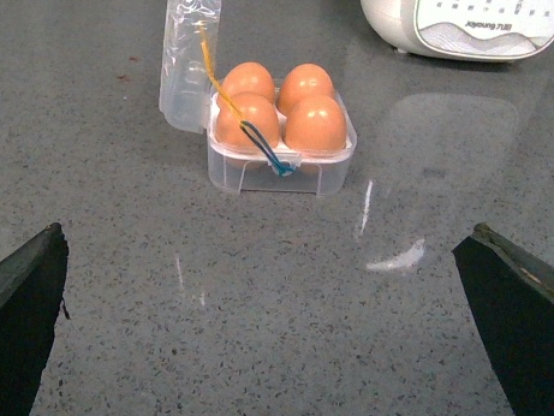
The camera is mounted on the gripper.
With the gripper camera fixed, should the box at (189, 108) be shifted right or left to centre it horizontally?
right

The uppermost egg at (307, 79) is the target. Which way does the box at (189, 108) have to move in the image to reach it, right or left?
right

